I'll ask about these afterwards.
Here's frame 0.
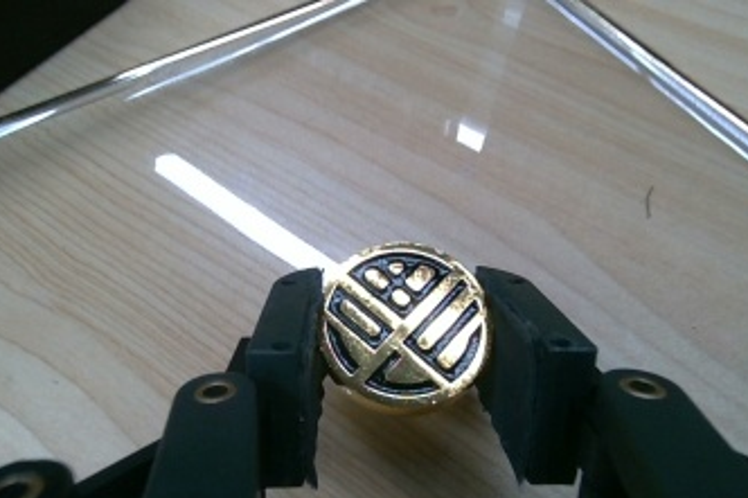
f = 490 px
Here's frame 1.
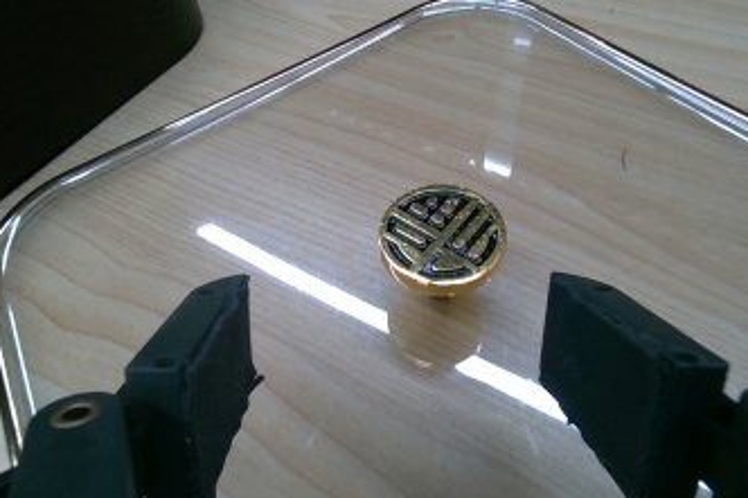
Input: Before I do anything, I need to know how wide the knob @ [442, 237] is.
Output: Around 3.2 cm, I'd say.
